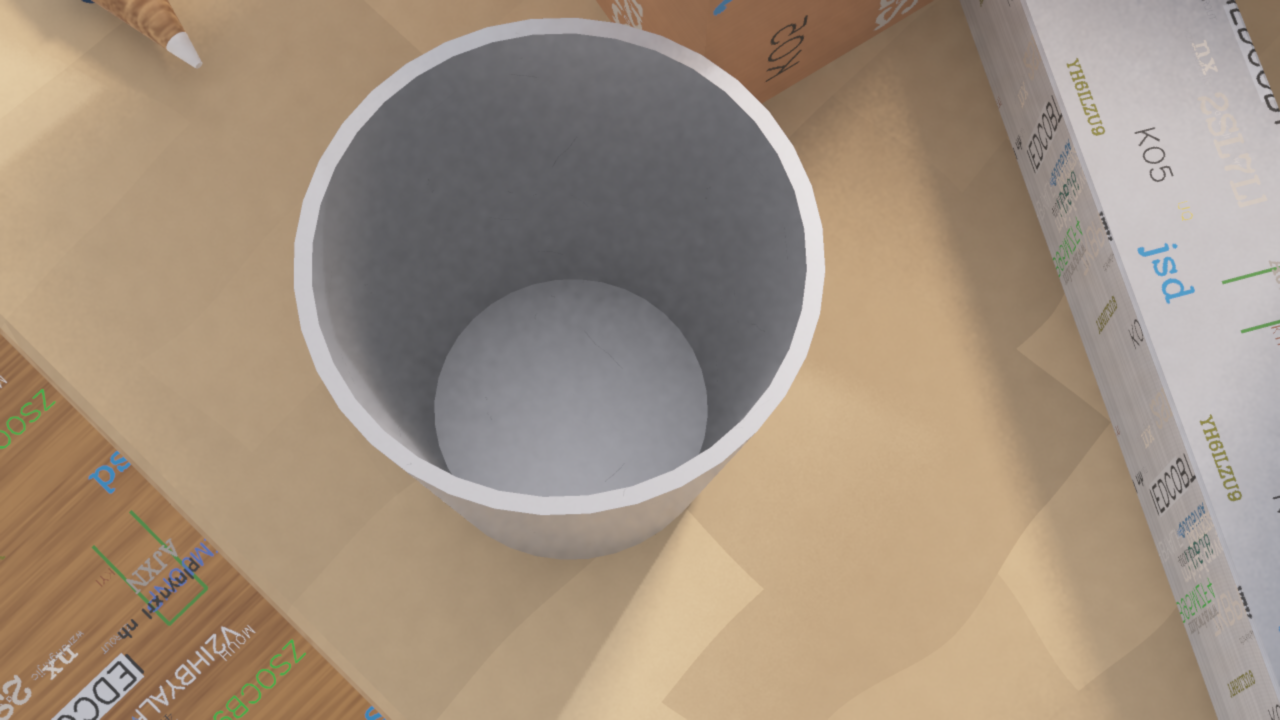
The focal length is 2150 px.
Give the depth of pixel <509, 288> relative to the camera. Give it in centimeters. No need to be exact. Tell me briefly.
Somewhere near 45 cm.
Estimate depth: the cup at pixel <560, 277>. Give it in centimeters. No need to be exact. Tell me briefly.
Maybe 45 cm.
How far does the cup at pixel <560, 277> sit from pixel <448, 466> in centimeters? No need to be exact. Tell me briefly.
5 cm
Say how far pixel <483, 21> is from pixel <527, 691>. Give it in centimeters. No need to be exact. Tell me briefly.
Roughly 15 cm.
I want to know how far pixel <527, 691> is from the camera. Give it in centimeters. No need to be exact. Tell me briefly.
It's 43 cm away.
